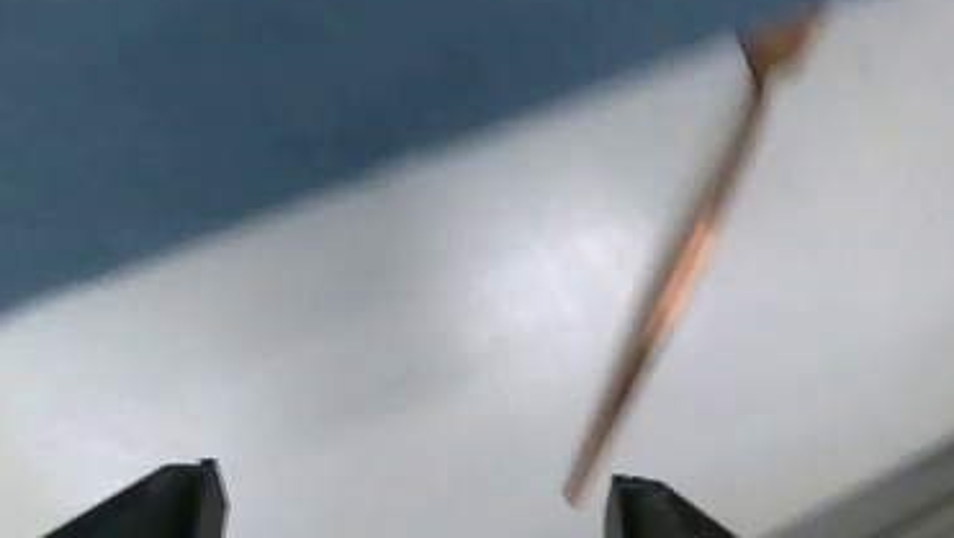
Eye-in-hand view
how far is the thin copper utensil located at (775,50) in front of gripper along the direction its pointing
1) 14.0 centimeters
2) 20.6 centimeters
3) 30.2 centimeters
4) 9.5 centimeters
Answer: 2
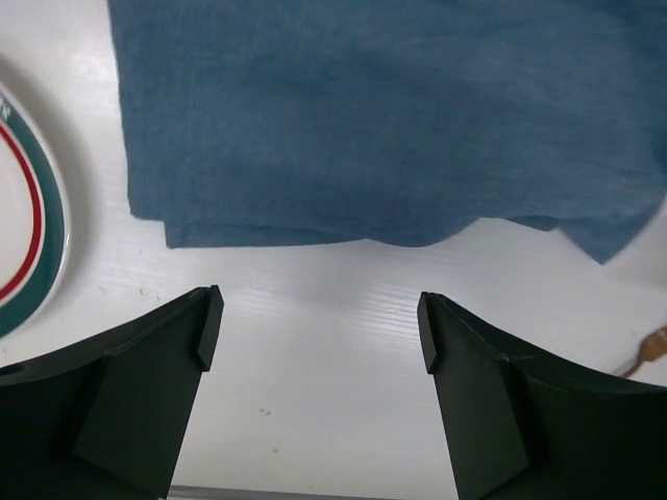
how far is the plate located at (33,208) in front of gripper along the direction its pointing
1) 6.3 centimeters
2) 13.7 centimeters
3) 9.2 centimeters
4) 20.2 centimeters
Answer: 3
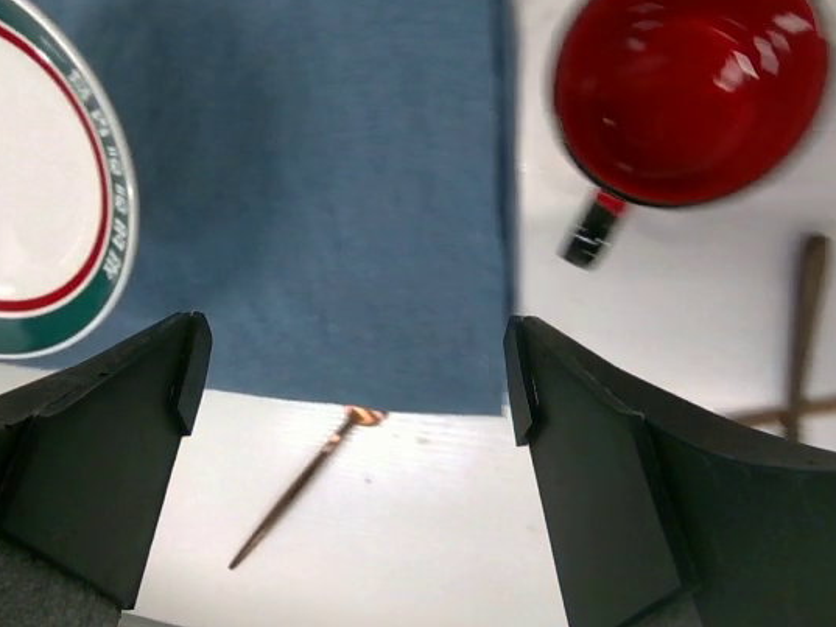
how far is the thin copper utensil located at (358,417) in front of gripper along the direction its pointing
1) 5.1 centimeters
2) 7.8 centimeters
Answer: 2
